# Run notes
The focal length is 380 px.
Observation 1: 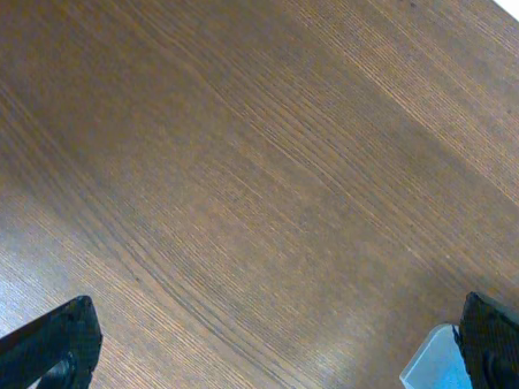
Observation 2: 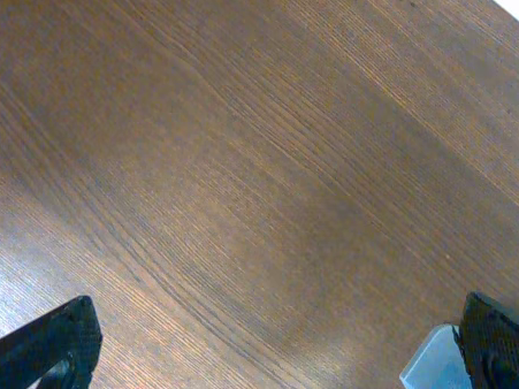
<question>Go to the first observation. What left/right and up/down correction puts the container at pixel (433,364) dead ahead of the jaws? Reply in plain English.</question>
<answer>Aiming the tool tip at the container at pixel (433,364) without moving forward requires 13.4 centimeters right and 21.9 centimeters down.</answer>
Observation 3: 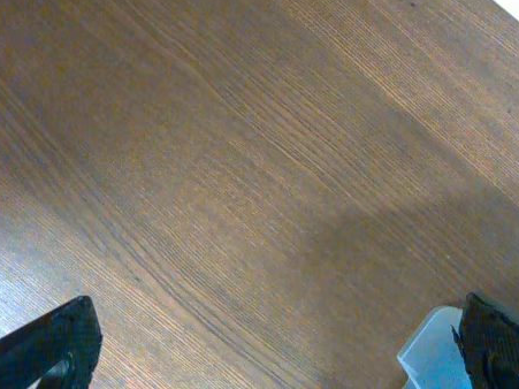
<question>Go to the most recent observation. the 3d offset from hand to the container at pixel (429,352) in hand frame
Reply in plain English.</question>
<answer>The displacement from the fingertips to the container at pixel (429,352) in the end-effector frame is 13.2 centimeters right, 21.2 centimeters down and 16.2 centimeters forward.</answer>
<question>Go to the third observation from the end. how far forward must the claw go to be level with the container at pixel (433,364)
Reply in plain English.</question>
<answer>Measured along the approach axis, the fingertips are short of the container at pixel (433,364) by 15.6 centimeters.</answer>
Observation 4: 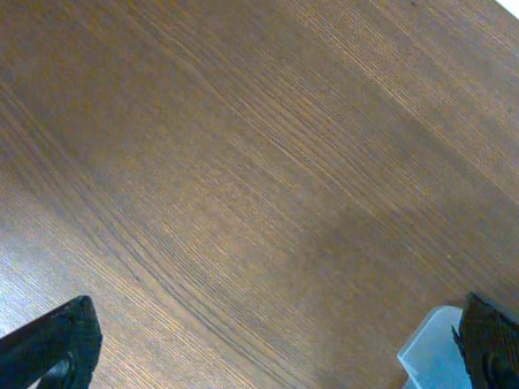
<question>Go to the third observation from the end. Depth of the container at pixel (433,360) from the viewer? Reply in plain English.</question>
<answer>The container at pixel (433,360) has a depth from the camera of 33.2 centimeters.</answer>
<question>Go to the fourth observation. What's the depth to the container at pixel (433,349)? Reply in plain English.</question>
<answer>Relative to the camera, the container at pixel (433,349) sits at a depth of 33.8 centimeters.</answer>
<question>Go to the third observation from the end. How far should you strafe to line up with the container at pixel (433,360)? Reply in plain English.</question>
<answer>To line the gripper up with the container at pixel (433,360), it needs to move 13.4 centimeters right.</answer>
